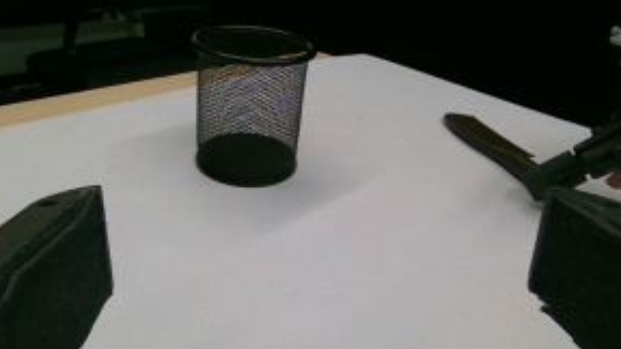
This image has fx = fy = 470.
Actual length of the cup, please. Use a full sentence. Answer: In real life, the cup is about 12.9 centimeters long.
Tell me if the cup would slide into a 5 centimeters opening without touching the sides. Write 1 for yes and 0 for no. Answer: 0
